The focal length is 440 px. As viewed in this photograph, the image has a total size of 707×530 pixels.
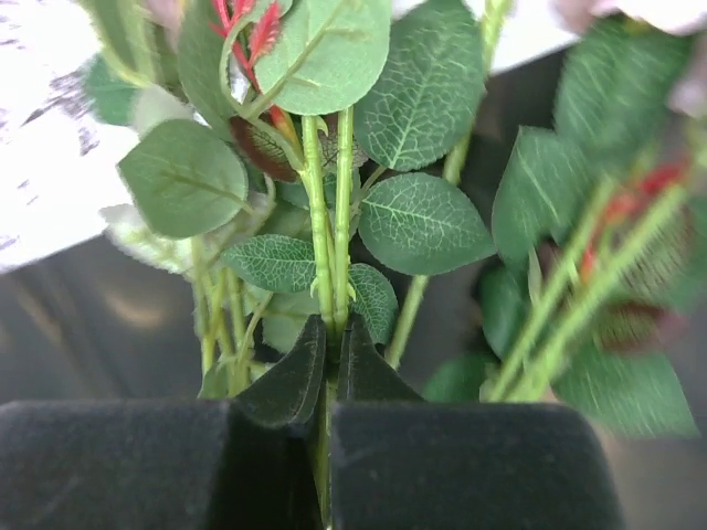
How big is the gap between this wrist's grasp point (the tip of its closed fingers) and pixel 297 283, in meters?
0.022

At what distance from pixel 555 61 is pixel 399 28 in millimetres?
57

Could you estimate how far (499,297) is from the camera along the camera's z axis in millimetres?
150

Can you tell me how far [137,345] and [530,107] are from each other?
182 mm

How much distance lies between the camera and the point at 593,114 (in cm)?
11.1

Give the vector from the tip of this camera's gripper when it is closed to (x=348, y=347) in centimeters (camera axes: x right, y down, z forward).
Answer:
(0.4, 0.1, -3.9)

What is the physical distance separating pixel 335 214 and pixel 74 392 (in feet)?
0.526

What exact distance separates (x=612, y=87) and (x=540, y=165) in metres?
0.025

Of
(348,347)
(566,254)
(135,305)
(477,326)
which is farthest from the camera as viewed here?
(135,305)

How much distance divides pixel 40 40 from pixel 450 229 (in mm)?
168

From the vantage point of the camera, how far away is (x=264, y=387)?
0.085 metres

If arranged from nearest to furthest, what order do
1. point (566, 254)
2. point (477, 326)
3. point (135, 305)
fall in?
point (566, 254), point (477, 326), point (135, 305)

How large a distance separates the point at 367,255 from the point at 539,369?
70 millimetres

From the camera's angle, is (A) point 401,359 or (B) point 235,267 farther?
(A) point 401,359

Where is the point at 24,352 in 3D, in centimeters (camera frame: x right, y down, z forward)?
(-15.4, 4.0, 19.9)

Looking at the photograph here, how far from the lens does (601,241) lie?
0.128 meters

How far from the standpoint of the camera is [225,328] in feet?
0.511

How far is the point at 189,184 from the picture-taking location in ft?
0.362

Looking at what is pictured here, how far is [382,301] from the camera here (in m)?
0.151

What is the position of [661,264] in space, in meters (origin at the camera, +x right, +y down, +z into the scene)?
(0.097, -0.001, 0.136)

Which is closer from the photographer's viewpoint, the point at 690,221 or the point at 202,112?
the point at 202,112

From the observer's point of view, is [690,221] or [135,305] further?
[135,305]

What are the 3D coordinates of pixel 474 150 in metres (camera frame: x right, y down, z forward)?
(0.041, -0.040, 0.149)

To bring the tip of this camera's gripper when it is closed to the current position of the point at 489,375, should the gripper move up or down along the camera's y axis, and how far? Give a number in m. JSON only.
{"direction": "down", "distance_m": 0.020}

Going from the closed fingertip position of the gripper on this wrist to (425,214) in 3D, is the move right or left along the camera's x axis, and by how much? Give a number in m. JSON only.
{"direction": "right", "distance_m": 0.027}

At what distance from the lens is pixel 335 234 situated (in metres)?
0.127

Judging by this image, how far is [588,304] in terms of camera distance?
0.133 meters
